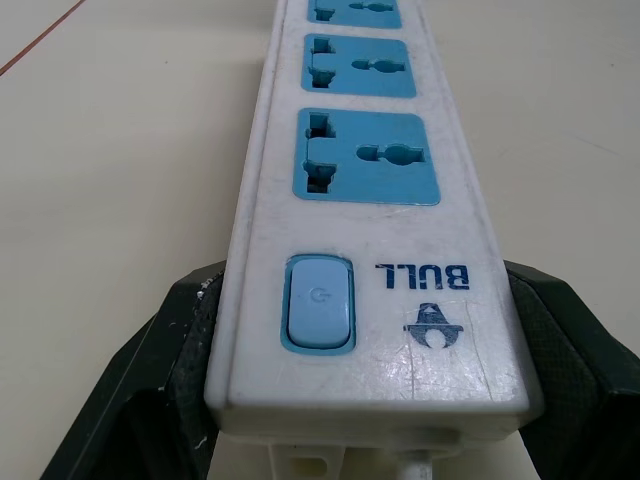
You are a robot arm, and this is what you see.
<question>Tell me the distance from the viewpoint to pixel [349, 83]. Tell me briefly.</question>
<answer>Maybe 11.6 cm.</answer>
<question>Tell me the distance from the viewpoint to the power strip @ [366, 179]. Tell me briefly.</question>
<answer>Maybe 9.2 cm.</answer>
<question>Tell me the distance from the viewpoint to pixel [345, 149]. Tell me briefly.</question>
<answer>Maybe 9.8 cm.</answer>
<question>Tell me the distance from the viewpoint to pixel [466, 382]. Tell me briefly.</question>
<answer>Maybe 6.5 cm.</answer>
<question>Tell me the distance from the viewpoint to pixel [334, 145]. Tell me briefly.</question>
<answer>Maybe 9.9 cm.</answer>
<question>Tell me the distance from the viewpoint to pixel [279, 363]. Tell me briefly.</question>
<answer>Maybe 6.5 cm.</answer>
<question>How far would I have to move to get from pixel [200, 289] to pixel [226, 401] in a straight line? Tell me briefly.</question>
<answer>~2.1 cm</answer>
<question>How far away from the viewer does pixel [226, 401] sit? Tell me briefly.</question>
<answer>Its depth is about 6.2 cm.</answer>
